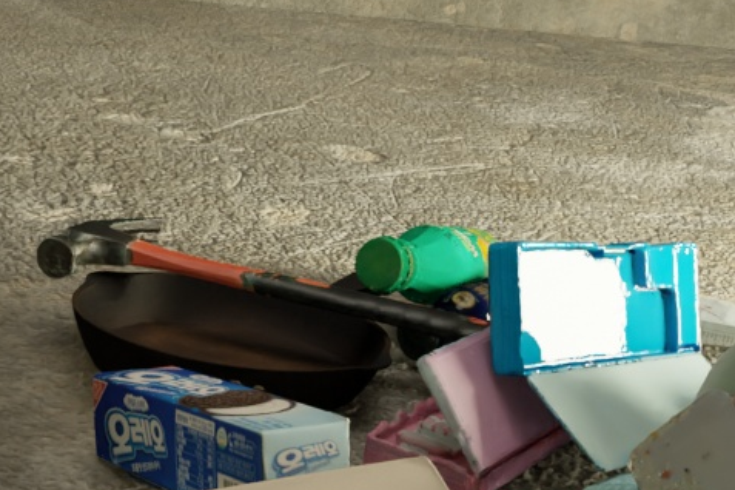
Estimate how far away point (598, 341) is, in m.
0.98
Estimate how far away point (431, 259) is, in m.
1.16
